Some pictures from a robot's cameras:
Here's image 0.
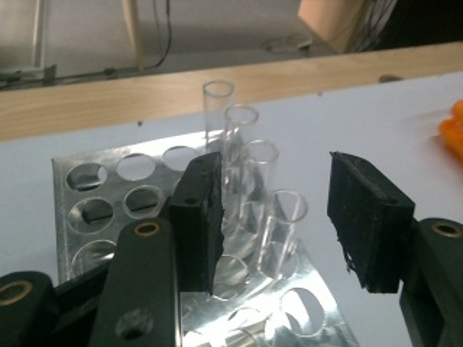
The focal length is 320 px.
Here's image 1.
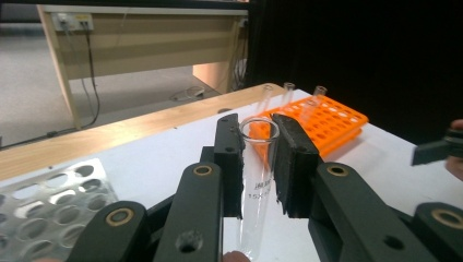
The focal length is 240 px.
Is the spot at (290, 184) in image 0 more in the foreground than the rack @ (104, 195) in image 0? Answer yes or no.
no
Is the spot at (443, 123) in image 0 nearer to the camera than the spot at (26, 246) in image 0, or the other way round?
spot at (26, 246) in image 0
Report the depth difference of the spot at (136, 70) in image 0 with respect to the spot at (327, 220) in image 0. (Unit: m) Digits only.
1.300
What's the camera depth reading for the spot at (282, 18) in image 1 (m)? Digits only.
1.374
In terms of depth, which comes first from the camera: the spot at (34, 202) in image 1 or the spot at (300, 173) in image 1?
spot at (300, 173) in image 1
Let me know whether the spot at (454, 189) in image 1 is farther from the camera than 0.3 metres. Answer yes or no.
yes
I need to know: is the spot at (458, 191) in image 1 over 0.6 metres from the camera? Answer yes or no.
no
